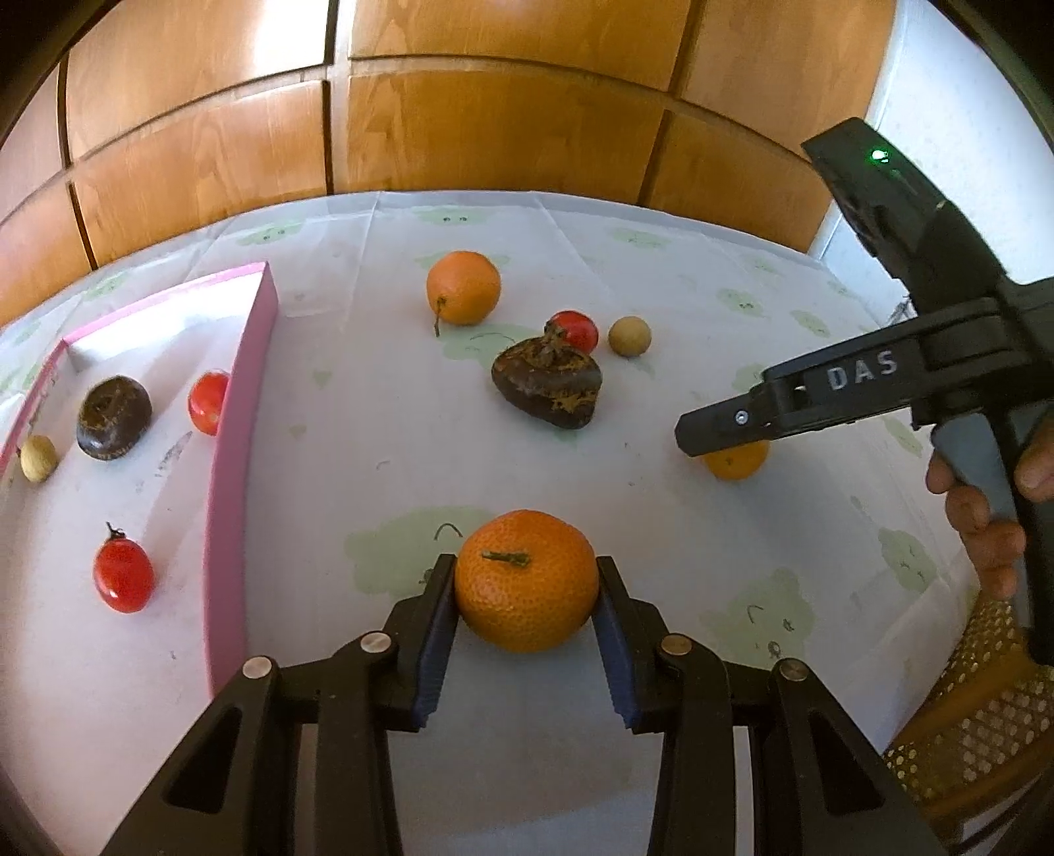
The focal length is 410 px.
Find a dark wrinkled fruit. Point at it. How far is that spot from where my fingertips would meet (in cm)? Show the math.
Where the fingertips would meet: pixel (523, 563), depth ~ 13.1 cm
Dark wrinkled fruit: pixel (547, 382), depth ~ 16.5 cm
Ahead = object depth - fingertip depth = 16.5 - 13.1 = 3.4 cm
Right of the fingertips ~ 1.0 cm
Down from the fingertips ~ -6.6 cm
Straight-line distance = sqrt(ahead**2 + right**2 + down**2) = sqrt(3.4**2 + 1.0**2 + (-6.6)**2) = 7.5 cm
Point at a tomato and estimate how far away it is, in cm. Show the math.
Pixel: (575, 330)
Edge pixels: (554, 314), (597, 343)
Size in the image = sqrt((597 - 554)**2 + (343 - 314)**2) = 52 px
True size ~ 2.8 cm
Depth = focal length * true size / size in the image = 410 * 2.8 / 52 = 22.1 cm
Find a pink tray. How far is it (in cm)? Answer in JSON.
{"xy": [239, 422], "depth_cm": 13.1}
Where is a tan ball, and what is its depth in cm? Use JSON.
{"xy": [630, 336], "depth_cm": 21.7}
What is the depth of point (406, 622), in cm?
8.5
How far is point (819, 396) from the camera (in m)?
0.090
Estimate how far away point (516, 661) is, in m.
0.117
